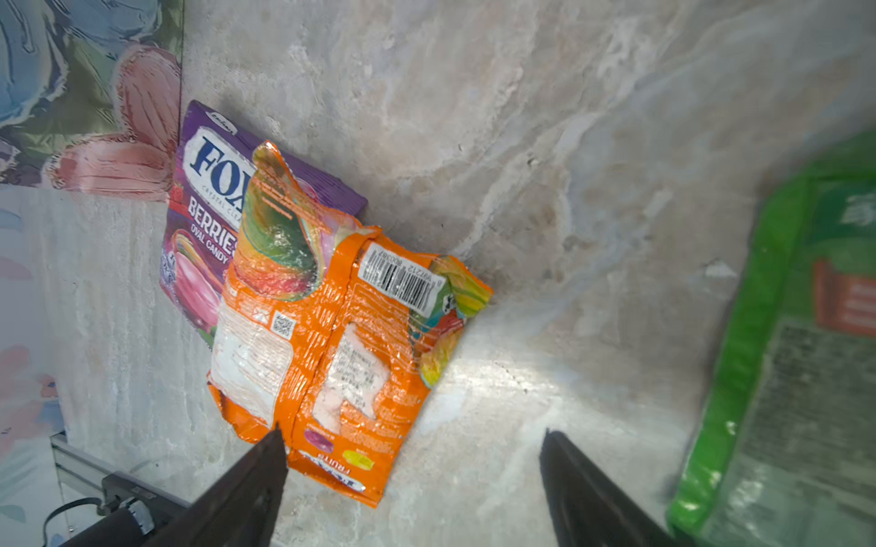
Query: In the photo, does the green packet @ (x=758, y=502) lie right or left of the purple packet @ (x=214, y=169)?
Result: right
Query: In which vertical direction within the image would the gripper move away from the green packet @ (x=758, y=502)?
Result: up
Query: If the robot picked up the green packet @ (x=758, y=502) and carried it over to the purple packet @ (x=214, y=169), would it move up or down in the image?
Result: up
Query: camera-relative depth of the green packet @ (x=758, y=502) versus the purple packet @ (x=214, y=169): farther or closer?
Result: closer
